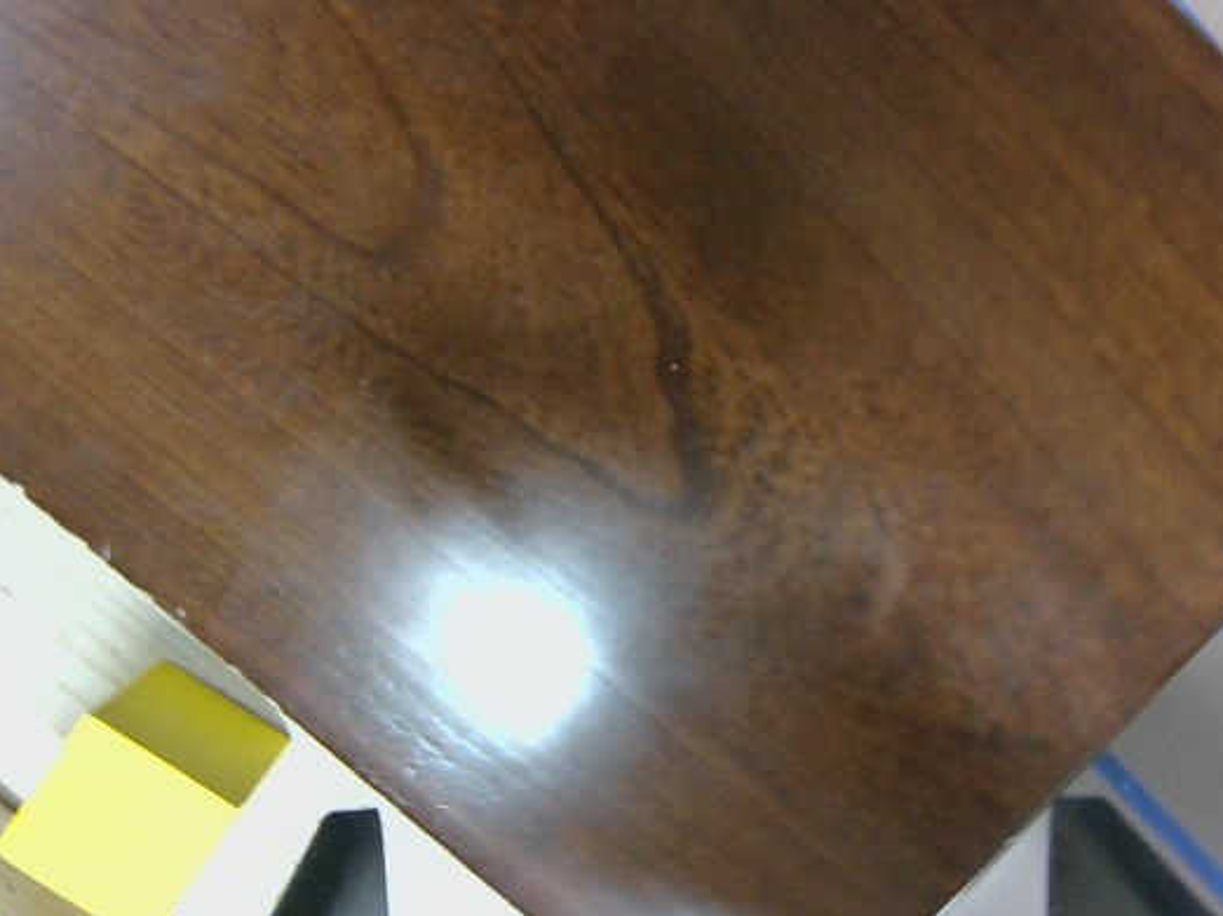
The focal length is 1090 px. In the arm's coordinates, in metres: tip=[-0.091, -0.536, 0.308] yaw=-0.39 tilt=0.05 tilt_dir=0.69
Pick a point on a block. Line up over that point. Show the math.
Block: at (151, 778)
Where the gripper would land: (669, 652)
Offset right in the picture ≈ -0.139 m
Offset up in the picture ≈ -0.040 m
Picture right, in the arm's axes = (cos(yaw), sin(yaw)) = (cos(-0.39), sin(-0.39)) = (0.925, -0.380)
Picture up, in the arm's axes = (-sin(yaw), cos(yaw)) = (0.380, 0.925)
Move = offset right · picture right + offset up · picture up = -0.139 · (0.925, -0.380) + (-0.040) · (0.380, 0.925) = (-0.144, 0.016) m
Goal = tip + move = (-0.091, -0.536) + (-0.144, 0.016) = (-0.235, -0.520) m
Distance to move = √((-0.144)² + 0.016²) = 0.145 m
Already lined up (within 0.02 m)? 0.145 ≥ 0.02, so no
